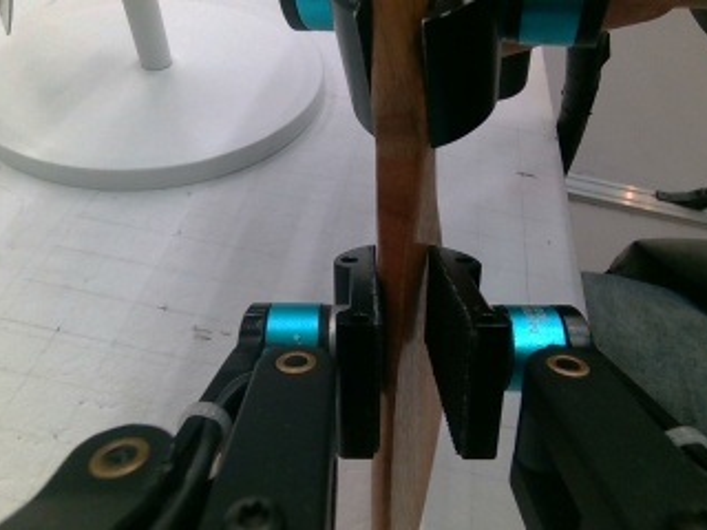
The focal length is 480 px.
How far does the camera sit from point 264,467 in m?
0.052

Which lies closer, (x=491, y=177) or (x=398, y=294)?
(x=398, y=294)

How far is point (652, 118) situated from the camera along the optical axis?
1.410 meters

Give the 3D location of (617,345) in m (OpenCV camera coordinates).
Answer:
(0.155, 0.047, 0.280)

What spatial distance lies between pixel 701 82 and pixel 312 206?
186.8cm

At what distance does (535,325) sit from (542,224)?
0.191 meters

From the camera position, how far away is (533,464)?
7.2 cm

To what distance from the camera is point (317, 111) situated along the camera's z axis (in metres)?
0.294

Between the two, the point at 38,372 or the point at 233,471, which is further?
the point at 38,372

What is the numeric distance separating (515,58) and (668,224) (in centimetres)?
120.4

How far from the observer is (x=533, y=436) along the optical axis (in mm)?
70

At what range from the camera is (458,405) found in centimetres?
8.2

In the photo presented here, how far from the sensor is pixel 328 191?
254 mm

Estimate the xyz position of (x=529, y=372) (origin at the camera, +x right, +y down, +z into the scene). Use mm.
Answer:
(26, 16, 70)

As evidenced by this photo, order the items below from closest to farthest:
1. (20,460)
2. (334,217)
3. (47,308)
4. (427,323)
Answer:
(427,323), (20,460), (47,308), (334,217)

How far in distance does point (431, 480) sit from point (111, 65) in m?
0.290

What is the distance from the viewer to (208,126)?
25.9 centimetres

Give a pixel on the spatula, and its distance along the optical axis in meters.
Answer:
(401, 199), 0.084 meters
